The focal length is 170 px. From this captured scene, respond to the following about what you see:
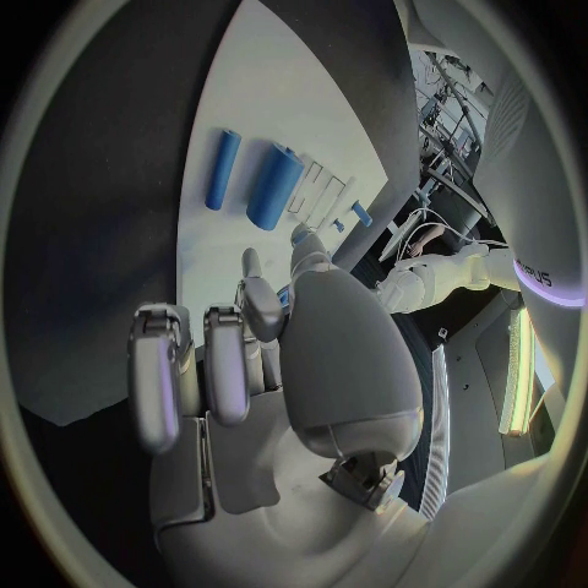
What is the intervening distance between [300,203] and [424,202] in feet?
4.70

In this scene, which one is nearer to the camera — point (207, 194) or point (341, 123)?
point (207, 194)

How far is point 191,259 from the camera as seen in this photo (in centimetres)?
15.3

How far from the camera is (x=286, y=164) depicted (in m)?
0.11

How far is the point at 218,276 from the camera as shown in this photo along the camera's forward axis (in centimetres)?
20.2

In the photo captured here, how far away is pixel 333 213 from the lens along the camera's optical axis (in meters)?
0.26

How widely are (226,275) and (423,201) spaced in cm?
152.9

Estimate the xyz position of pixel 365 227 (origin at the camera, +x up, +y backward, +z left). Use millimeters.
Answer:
(164, -464, -235)

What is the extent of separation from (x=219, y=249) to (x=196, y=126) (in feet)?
0.35

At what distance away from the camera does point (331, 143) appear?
6.14 inches

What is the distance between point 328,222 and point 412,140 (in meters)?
0.27

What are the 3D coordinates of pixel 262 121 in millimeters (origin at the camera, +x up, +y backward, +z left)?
(107, -101, 21)

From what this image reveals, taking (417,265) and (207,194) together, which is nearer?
(207,194)

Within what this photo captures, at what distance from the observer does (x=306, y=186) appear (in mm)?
171

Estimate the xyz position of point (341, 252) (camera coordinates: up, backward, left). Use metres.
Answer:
(0.099, -0.484, -0.157)

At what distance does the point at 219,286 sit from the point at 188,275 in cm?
5.6

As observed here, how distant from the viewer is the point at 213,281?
202mm

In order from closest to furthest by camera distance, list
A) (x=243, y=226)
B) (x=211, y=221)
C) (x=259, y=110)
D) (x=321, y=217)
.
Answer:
(x=259, y=110)
(x=211, y=221)
(x=243, y=226)
(x=321, y=217)

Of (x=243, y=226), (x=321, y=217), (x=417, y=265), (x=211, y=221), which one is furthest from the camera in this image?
(x=417, y=265)

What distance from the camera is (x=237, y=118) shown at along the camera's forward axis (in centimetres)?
8.8

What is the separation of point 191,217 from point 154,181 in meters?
0.04

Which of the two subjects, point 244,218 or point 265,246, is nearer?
point 244,218

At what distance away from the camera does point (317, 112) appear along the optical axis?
0.386 feet
